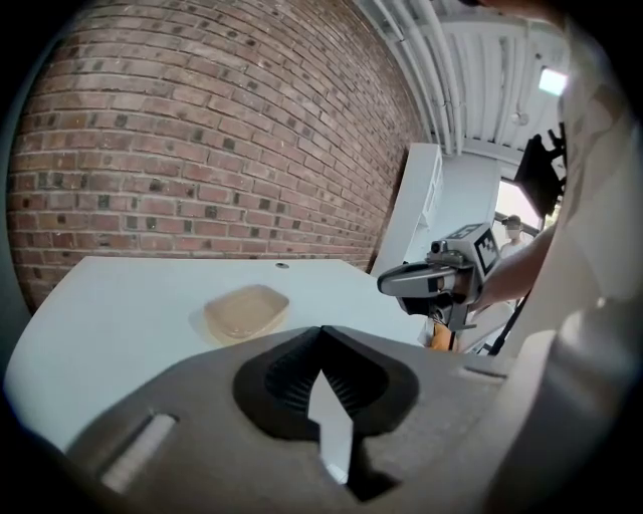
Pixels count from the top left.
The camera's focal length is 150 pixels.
When you look at this photo, can you tell me which of the two, the tray at (247, 311) or the spot at (351, 256), is positioned farther away from the camera that took it?
(1) the spot at (351, 256)
(2) the tray at (247, 311)
1

how far apart the spot at (271, 194) and the spot at (350, 229)
(1) 24.7 in
(2) 5.4 in
(3) 52.9 in
(4) 11.5 in
1

Check the photo: how much farther is the spot at (408, 148) than the spot at (350, 229)?
(1) 14.8 in
(2) 8.9 in
2

What distance separates the tray at (247, 311) from the spot at (313, 320)?
(1) 1.9 in
(2) 3.6 in
(3) 1.0 in
(4) 6.6 in
4

Say whether the spot at (284, 119) is located less than 40 in from the camera that shot this.
(1) No
(2) Yes
2

Which is further off, the spot at (372, 285) or the spot at (313, 320)?
(1) the spot at (313, 320)
(2) the spot at (372, 285)
2

